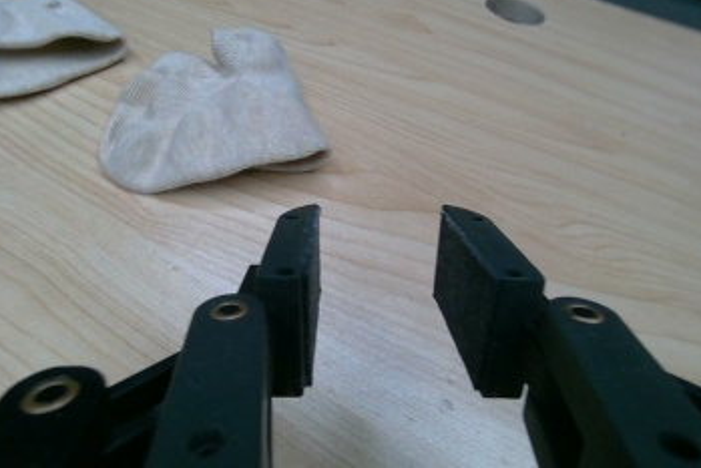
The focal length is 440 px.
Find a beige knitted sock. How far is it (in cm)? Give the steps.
Position in the image: (209, 121)
Edge pixels: (109, 122), (300, 94)
Size in the image = √((300 - 109)² + (122 - 94)²) = 193 px
Actual size ≈ 9.0 cm
Depth = focal length · actual size / size in the image = 440 · 9.0 / 193 = 20.5 cm
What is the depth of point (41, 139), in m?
0.191
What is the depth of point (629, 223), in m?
0.204
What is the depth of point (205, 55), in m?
0.249
